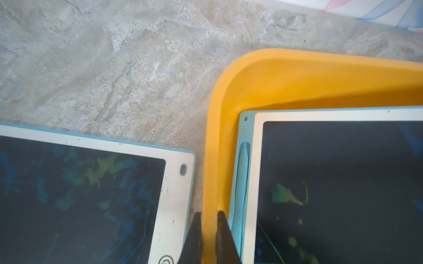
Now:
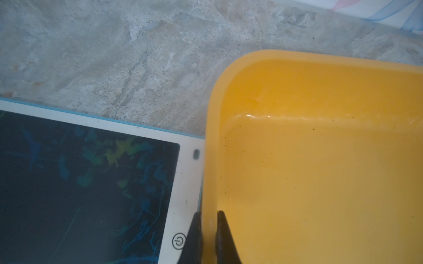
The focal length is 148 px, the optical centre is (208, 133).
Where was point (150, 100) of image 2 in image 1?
[134, 113]
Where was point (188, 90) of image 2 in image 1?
[175, 101]
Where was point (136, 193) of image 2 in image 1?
[119, 214]
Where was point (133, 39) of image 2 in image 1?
[116, 50]
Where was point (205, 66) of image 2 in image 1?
[192, 75]
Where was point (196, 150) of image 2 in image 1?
[183, 165]
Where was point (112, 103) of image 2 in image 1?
[94, 118]
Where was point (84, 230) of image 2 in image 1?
[63, 257]
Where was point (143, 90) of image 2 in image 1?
[127, 103]
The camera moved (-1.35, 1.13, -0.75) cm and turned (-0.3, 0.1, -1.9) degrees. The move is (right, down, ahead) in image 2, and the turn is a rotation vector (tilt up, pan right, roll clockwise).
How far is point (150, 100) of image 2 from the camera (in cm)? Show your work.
Same point in image 1: (134, 113)
Lens distortion: small
Corrected for the turn = (134, 113) rotated by (0.3, -0.1, 1.9) degrees = (134, 110)
Parallax in x = 134 - 150 = -16 px
Pixels from centre = 134 - 208 = -74 px
Depth = (focal length * move right - pixels from centre * move ahead) / parallax = (148 * (-1.35) - (-74) * (-0.75)) / (-16) = (-199.8 - 55.5) / (-16) = -255.3 / (-16) = 16.0 cm
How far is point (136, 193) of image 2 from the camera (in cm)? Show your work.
Same point in image 1: (119, 214)
Lens distortion: small, but non-square pixels can throw off triangulation
Depth by eye ~ 13.8 cm
